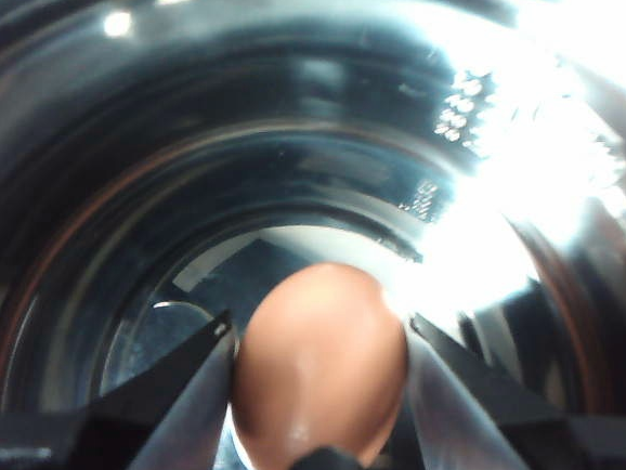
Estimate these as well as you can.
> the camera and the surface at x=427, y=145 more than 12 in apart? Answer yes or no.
no
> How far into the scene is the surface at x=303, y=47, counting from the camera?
about 5.8 in
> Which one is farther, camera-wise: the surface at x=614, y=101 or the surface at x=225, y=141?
the surface at x=225, y=141
